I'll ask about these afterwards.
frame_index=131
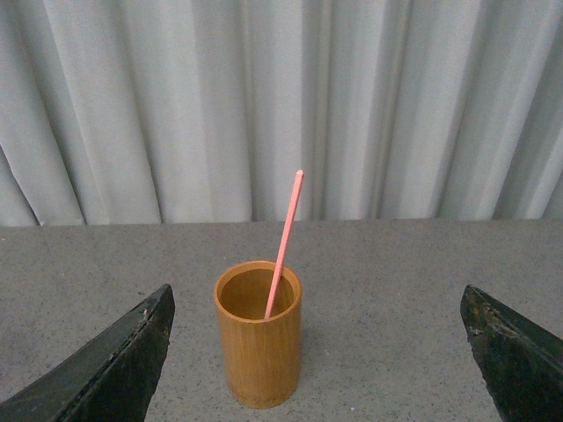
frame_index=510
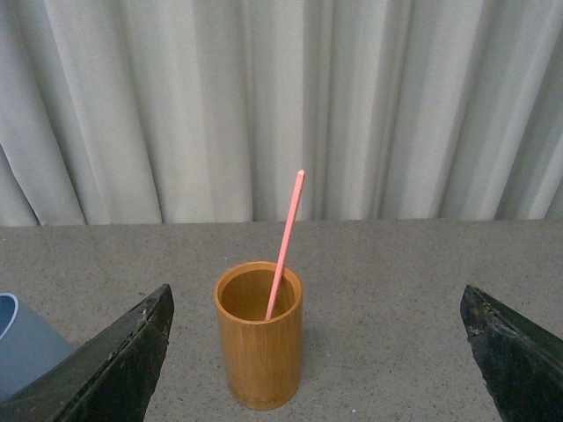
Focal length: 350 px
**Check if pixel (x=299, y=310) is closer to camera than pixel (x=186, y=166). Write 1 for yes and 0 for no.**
1

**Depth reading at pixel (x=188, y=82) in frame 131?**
52.6 centimetres

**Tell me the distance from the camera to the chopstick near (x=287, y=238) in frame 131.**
33.9 centimetres

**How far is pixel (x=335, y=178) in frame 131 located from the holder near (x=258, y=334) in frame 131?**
42.6 centimetres

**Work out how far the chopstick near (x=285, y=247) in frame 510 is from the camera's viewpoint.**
33.4 centimetres

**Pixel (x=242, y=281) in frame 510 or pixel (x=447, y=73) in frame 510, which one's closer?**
Pixel (x=242, y=281) in frame 510

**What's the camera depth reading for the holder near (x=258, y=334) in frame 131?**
29.3 centimetres

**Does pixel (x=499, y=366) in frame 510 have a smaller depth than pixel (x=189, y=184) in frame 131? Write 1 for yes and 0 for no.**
1

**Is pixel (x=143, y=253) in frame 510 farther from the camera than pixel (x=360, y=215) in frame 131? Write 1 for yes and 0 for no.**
0

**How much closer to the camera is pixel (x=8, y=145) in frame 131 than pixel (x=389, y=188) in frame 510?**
13.4 centimetres

